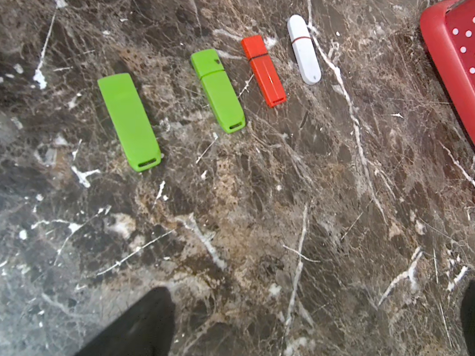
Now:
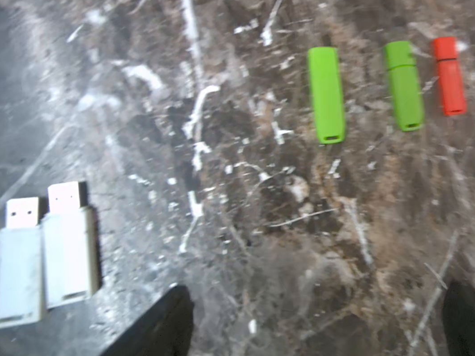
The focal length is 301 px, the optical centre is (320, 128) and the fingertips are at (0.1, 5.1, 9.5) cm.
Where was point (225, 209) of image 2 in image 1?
[30, 279]
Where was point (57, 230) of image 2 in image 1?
out of view
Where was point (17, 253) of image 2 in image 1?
out of view
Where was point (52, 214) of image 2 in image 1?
out of view
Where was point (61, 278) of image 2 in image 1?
out of view
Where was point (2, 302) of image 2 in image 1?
out of view
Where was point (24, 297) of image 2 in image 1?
out of view
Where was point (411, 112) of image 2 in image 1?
[231, 114]
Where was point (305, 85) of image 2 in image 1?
[104, 118]
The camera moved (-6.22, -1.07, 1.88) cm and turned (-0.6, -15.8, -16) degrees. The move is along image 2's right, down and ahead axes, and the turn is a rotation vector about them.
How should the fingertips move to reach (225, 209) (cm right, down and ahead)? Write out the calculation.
Same point in image 1: (30, 279)
Lens distortion: small
Without the rotation = (30, 279) rotated by (0.6, 15.8, 16) degrees = (137, 188)
Shift in x = 137 - 225 = -88 px
Pixels from centre = 137 - 320 = -183 px
Depth = (focal length * move right - pixels from centre * move ahead) / shift = (301 * (-6.22) - (-183) * 1.88) / (-88) = (-1872.22 - (-344.04)) / (-88) = -1528.18 / (-88) = 17.4 cm
Right of the camera ~ -5.5 cm
Down from the camera ~ 4.4 cm
Offset = (right, down, depth) - fingertips = (-5.5, 4.4, 17.4) - (0.1, 5.1, 9.5) = (-5.6, -0.7, 7.9) cm
Between the fingers? no
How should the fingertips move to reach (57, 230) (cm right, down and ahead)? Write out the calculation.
Same point in image 1: out of view, so can't triangulate
Estimated depth ~ 14.6 cm
Right of the camera ~ -12.8 cm
Down from the camera ~ 4.7 cm
Offset = (right, down, depth) - fingertips = (-12.8, 4.7, 14.6) - (0.1, 5.1, 9.5) = (-12.9, -0.4, 5.1) cm
Between the fingers? no
